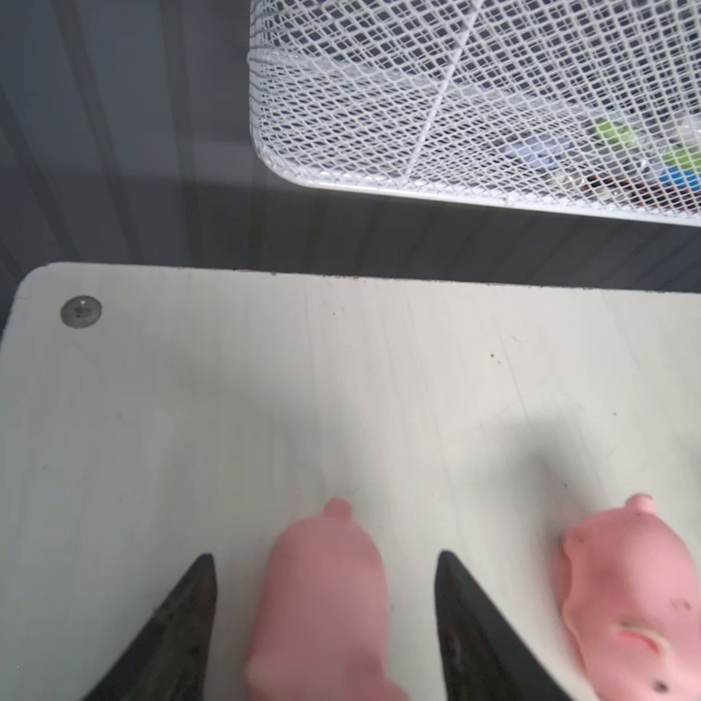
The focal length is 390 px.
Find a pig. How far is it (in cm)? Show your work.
Position in the image: (634, 614)
Opposite edges: (579, 654), (697, 578)
Apparent span = sqrt((697 - 579)**2 + (654 - 578)**2) = 140 px
Actual span ~ 3.6 cm
Distance from the camera = focal length * actual span / apparent span = 390 * 3.6 / 140 = 10.0 cm
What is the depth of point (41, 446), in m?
0.109
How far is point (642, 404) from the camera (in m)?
0.160
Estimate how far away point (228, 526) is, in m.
0.109
